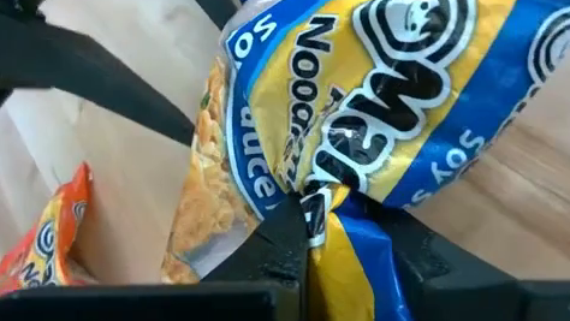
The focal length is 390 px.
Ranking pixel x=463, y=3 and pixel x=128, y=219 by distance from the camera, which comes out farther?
pixel x=128, y=219
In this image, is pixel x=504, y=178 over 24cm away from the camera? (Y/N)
N.
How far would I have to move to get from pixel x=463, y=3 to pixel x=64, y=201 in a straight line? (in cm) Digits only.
22.3
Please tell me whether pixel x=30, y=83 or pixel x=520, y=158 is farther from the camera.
pixel x=30, y=83
